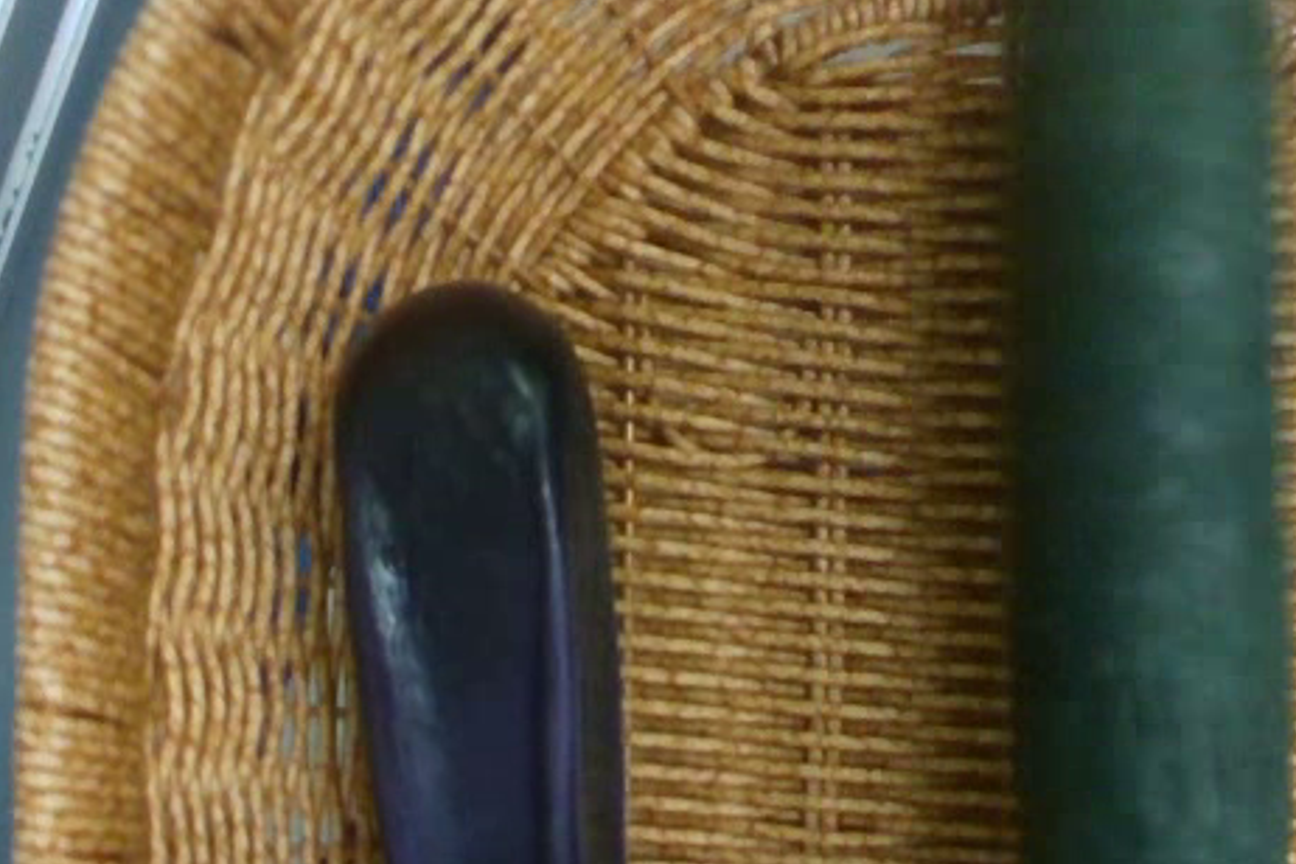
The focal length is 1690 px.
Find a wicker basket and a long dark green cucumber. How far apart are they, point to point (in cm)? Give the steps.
Wicker basket: at (744, 180), depth: about 28.3 cm
Long dark green cucumber: at (1151, 545), depth: about 23.9 cm
Offset in the image plane: about 8.4 cm
Depth offset = 28.3 - 23.9 = 4.4 cm
Distance = sqrt(offset in the image plane^2 + depth offset^2) = sqrt(8.4^2 + 4.4^2) = 9.5 cm
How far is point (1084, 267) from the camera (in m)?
0.245
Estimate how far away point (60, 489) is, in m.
0.229
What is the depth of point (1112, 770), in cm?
23.9
